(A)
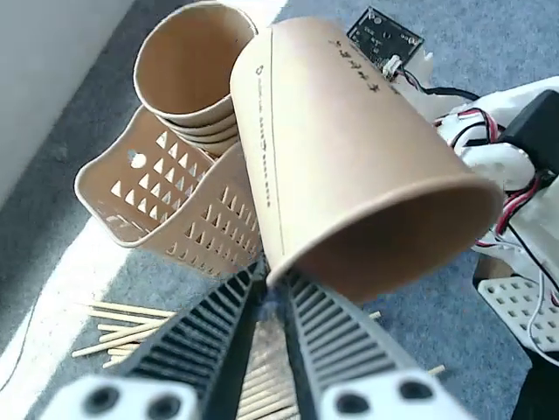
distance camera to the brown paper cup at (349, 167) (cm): 10.6
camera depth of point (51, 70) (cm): 49.1
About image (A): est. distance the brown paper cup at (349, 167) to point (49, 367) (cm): 41.1
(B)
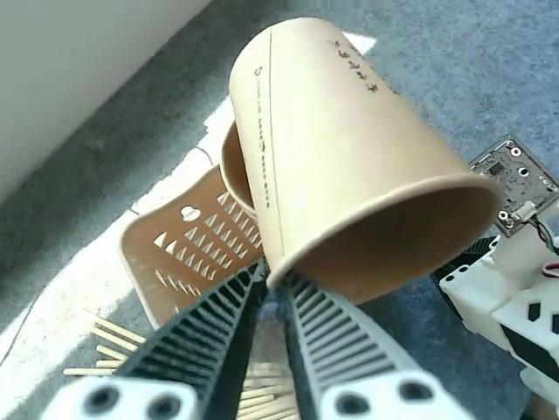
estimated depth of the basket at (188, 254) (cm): 27.2
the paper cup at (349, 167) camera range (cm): 10.7
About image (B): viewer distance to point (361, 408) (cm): 7.5
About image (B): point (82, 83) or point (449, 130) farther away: point (82, 83)
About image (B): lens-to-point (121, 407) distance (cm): 7.2
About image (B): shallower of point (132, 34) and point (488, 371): point (488, 371)
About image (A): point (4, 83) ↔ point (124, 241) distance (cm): 35.3
